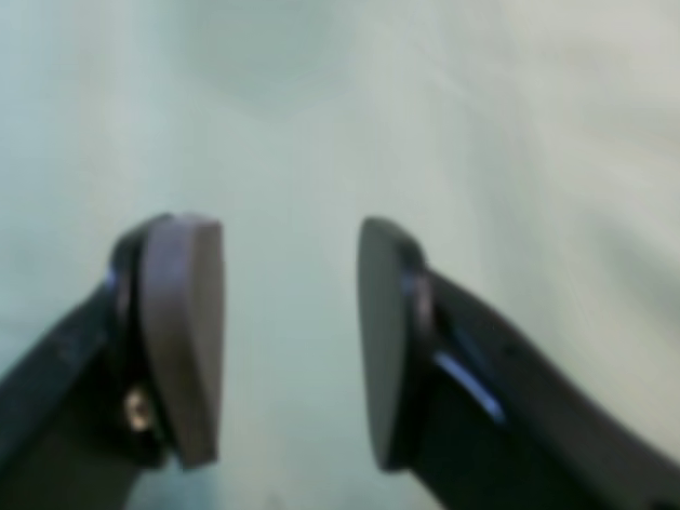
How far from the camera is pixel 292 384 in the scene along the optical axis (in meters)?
0.183

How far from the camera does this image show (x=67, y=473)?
0.227ft

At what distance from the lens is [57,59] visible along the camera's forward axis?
22.0 cm

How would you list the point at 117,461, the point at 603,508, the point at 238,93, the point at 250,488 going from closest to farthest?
the point at 603,508
the point at 117,461
the point at 250,488
the point at 238,93

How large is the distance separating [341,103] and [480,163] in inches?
2.08

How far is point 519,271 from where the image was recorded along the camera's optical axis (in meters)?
0.196

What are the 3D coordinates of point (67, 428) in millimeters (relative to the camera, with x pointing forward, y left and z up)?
(69, 34, -22)

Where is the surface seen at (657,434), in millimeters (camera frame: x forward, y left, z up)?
(179, -93, -54)

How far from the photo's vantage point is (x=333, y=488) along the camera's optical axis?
0.174 meters

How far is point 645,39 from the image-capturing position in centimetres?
22.8

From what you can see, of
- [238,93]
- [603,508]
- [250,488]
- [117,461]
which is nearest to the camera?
[603,508]

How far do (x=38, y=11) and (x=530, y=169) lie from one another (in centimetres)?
19.3

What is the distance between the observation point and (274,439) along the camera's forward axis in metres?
0.178

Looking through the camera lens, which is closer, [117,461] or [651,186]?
[117,461]

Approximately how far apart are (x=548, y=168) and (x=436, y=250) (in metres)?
0.049

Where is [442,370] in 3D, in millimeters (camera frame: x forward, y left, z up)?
(83, -14, -16)

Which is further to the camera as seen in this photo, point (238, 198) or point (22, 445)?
point (238, 198)

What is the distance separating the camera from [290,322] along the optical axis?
7.43 inches

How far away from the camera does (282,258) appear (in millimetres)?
196

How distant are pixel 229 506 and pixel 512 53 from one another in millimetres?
183

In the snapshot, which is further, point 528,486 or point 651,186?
point 651,186

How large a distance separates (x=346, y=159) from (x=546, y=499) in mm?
158

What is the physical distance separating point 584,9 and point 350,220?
119 mm
